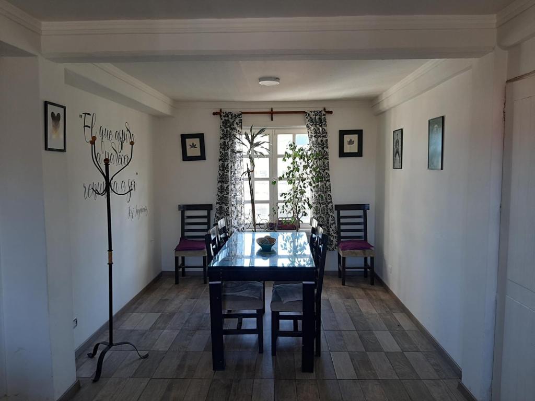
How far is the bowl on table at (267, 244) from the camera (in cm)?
328.9
